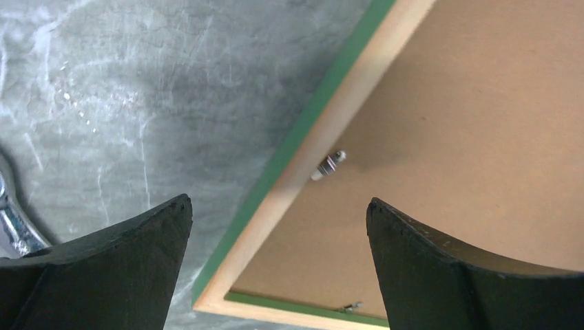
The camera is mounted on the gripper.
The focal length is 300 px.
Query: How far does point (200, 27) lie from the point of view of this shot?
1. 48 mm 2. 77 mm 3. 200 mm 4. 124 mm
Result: 4. 124 mm
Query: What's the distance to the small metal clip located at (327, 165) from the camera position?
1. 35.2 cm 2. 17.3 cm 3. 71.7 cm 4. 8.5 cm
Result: 2. 17.3 cm
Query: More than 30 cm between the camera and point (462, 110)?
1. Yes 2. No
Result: 2. No
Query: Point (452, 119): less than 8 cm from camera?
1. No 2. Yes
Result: 1. No
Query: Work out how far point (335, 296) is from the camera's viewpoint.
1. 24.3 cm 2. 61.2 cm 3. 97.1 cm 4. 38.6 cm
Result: 1. 24.3 cm
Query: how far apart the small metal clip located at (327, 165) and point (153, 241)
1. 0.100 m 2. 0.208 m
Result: 1. 0.100 m
